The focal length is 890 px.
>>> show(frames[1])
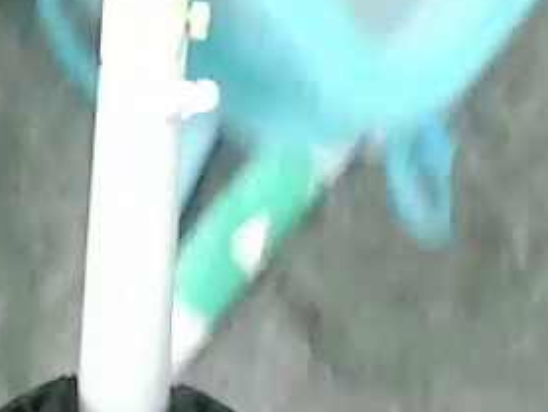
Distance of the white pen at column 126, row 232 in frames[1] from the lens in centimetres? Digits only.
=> 12.2
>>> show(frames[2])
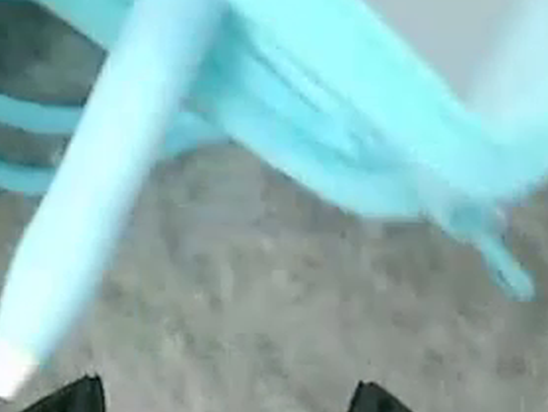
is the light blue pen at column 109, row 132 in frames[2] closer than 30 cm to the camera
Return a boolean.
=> True
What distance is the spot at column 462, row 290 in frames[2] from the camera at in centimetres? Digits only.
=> 21.7
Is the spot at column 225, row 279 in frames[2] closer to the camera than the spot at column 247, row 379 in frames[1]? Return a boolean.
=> True
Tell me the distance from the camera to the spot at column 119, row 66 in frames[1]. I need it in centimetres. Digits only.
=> 12.2
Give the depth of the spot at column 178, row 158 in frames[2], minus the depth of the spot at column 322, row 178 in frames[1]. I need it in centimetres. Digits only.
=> -3.7
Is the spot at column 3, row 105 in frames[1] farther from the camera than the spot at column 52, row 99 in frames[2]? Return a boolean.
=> True
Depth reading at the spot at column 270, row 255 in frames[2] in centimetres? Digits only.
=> 21.0
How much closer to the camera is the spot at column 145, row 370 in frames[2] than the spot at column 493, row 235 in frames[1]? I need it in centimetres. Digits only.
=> 3.5
